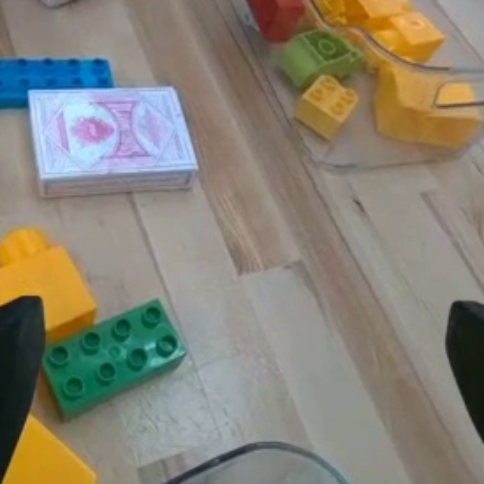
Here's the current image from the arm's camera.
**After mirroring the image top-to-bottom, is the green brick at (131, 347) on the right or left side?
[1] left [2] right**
1

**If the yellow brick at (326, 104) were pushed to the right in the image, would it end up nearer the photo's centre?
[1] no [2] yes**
1

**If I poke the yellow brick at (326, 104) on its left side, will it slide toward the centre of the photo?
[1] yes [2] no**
2

